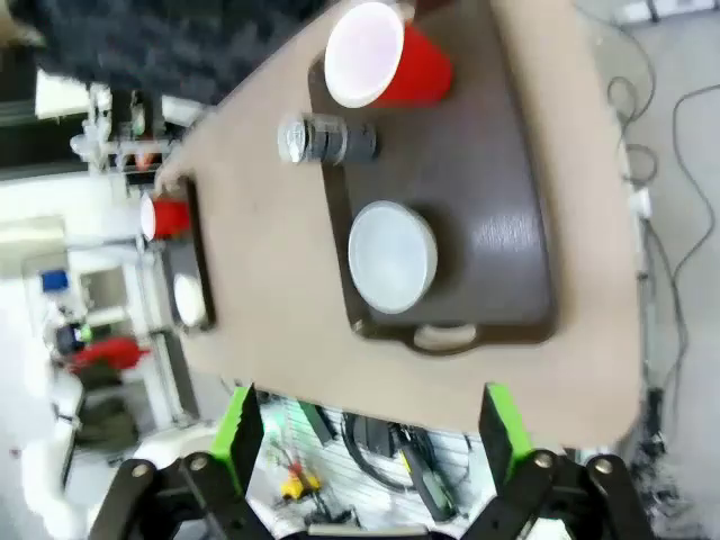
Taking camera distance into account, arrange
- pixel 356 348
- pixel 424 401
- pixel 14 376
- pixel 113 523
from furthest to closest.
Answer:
pixel 14 376, pixel 356 348, pixel 424 401, pixel 113 523

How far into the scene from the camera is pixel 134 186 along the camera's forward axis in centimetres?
346.9

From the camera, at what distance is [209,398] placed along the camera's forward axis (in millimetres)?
3719

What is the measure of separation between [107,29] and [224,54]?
23.1 centimetres

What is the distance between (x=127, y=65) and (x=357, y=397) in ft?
2.352

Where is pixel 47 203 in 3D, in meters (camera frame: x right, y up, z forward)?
(-3.376, 0.814, 3.441)

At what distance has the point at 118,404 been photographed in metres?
3.743

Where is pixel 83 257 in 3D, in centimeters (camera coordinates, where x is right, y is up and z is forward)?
(-295.7, 22.9, 366.8)

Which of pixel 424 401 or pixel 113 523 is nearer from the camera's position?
pixel 113 523

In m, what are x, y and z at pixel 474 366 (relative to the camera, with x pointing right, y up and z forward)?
(0.131, -0.101, 0.454)

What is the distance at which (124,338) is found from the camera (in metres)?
3.888

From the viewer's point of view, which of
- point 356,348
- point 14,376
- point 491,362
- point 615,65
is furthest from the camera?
point 14,376

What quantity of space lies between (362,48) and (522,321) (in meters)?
0.314

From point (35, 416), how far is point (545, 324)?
4.731 metres

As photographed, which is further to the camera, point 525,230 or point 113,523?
point 525,230

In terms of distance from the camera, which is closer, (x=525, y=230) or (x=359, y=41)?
(x=359, y=41)

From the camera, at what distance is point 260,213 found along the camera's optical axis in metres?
0.716

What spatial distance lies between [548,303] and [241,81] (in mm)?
681

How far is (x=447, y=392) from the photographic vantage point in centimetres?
48.7

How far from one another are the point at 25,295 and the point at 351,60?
4514 millimetres

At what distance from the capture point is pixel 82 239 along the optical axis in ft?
12.028

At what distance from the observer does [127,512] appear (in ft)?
0.229

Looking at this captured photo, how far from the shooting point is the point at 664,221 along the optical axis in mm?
976
